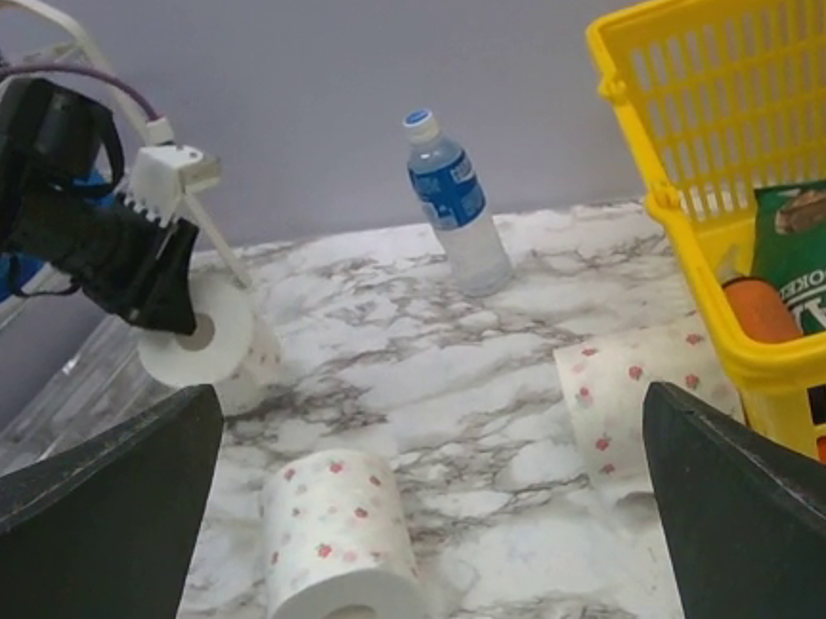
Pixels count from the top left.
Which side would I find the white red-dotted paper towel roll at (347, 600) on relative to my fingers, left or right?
left
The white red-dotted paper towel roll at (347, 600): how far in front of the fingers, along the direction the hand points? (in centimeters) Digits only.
9
